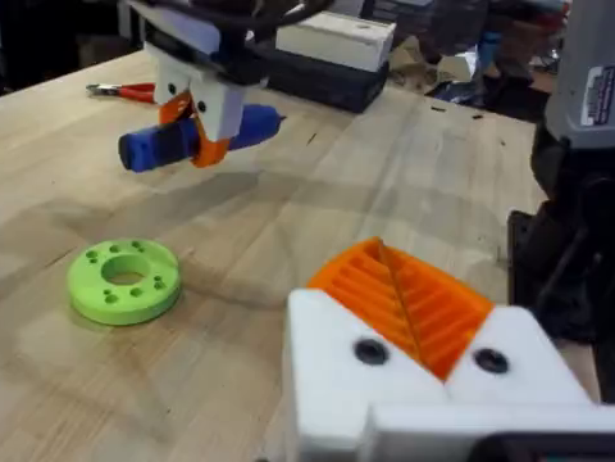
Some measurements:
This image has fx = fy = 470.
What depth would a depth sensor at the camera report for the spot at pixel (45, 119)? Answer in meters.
0.603
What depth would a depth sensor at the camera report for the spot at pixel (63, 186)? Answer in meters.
0.485
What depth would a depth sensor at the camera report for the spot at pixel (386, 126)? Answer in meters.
0.782
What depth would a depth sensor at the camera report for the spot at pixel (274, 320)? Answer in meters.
0.382
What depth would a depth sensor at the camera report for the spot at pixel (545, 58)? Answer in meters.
1.727
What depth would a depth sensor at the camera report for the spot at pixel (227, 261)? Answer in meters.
0.432
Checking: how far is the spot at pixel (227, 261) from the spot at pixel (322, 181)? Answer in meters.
0.203
